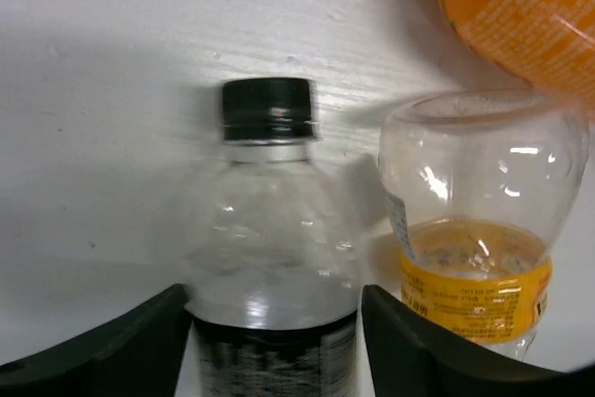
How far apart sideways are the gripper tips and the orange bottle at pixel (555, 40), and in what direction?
Right: 3.3 inches
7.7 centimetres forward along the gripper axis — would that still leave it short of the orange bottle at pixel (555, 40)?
No
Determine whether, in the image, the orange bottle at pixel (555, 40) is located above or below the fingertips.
Above
